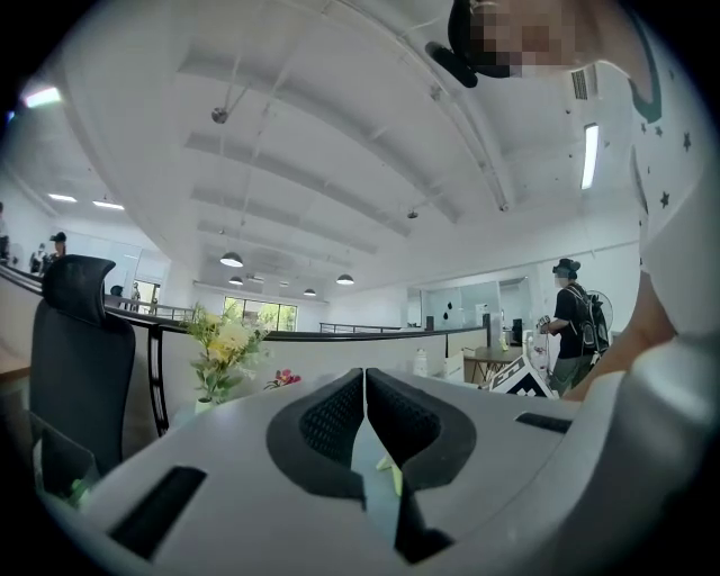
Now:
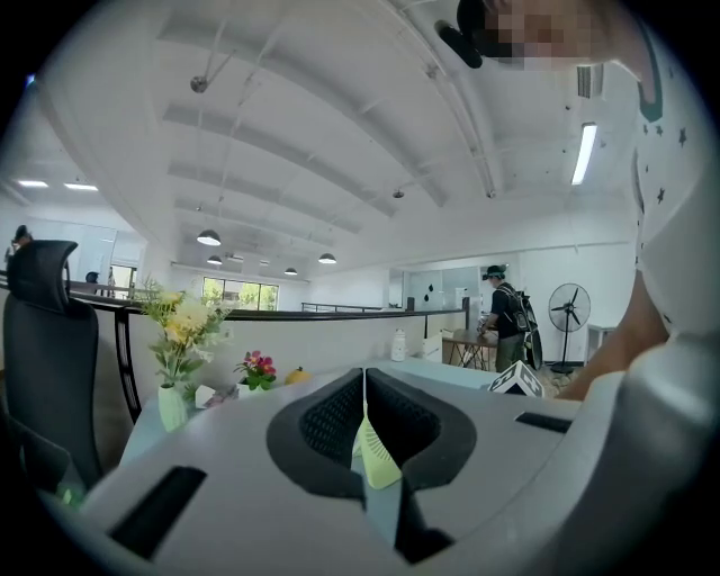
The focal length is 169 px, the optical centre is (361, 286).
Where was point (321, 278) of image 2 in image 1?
[339, 298]
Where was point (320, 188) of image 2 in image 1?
[336, 212]
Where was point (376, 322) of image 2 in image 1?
[396, 342]
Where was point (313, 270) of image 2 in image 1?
[331, 291]
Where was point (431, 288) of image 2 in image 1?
[450, 306]
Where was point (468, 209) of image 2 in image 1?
[482, 224]
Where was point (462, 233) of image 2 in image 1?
[478, 248]
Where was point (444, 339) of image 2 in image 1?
[466, 357]
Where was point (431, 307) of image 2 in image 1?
[451, 325]
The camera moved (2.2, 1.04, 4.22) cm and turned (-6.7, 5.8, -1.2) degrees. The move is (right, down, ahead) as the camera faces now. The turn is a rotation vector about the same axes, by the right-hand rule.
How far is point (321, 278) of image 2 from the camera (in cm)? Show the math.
In image 1: (339, 298)
Lens distortion: small
Corrected for the turn = (339, 298) rotated by (6.7, -5.8, 1.2) degrees = (321, 278)
Disparity in x = 321 - 321 = 0 px, too small to triangulate
Estimated depth: about 606.4 cm
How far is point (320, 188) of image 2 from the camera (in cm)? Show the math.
In image 1: (336, 212)
Lens distortion: too large to triangulate
Estimated depth: about 357.1 cm
